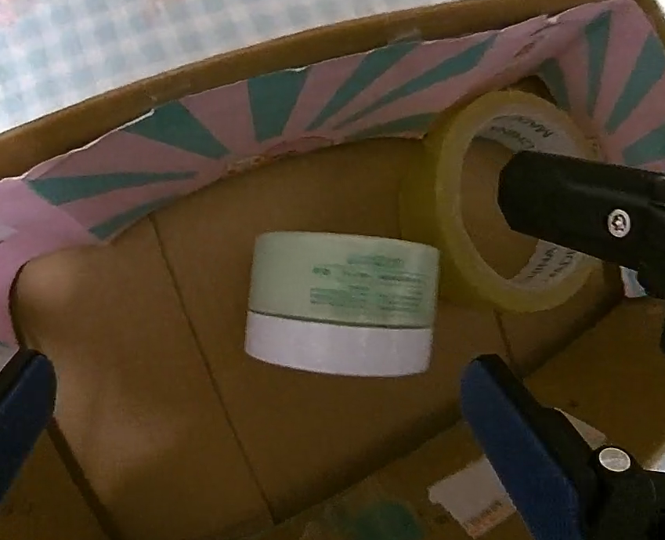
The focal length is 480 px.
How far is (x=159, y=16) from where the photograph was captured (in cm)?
14.5

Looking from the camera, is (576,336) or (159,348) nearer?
(159,348)

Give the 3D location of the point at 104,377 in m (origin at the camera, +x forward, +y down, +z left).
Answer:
(0.164, 0.042, 0.084)

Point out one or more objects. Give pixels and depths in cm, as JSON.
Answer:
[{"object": "yellow tape roll", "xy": [451, 212], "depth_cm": 15.9}]

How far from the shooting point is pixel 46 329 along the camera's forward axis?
159 millimetres

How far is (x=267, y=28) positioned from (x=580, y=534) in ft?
0.563

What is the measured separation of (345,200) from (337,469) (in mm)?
108

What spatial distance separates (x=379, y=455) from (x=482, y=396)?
98 millimetres

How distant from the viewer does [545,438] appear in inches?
3.26

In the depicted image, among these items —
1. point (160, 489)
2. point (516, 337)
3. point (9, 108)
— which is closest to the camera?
point (9, 108)

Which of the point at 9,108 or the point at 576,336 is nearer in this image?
the point at 9,108

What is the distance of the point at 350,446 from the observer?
18.6cm

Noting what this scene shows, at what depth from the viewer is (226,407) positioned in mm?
175

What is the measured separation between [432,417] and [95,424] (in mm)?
136

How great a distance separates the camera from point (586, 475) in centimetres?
7.2

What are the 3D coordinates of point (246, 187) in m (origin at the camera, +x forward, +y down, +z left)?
(0.176, -0.031, 0.032)

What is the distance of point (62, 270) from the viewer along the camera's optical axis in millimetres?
161

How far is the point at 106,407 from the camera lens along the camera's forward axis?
0.164 meters
